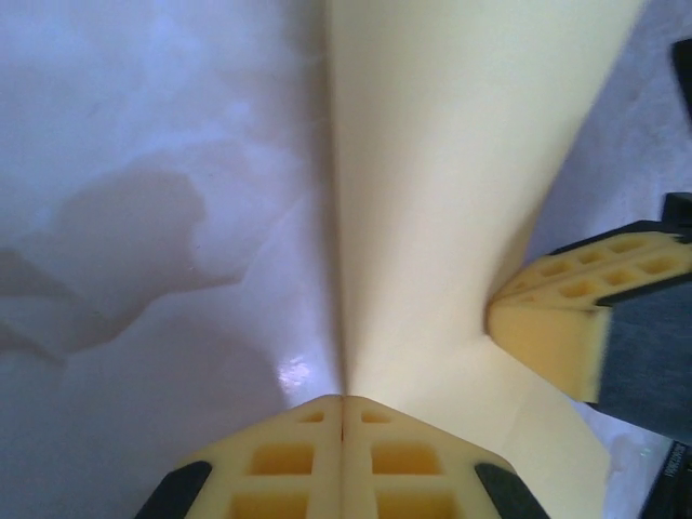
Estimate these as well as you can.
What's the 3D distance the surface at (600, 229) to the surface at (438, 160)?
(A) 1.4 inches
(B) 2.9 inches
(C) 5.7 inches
(C)

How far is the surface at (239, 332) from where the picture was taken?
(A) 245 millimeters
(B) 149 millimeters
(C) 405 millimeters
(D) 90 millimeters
(D)

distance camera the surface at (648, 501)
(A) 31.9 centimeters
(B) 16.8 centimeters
(A)

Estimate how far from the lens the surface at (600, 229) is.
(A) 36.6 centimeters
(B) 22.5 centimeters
(B)

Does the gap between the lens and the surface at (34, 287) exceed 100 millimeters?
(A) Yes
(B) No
(B)

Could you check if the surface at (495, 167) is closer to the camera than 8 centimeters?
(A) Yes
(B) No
(B)

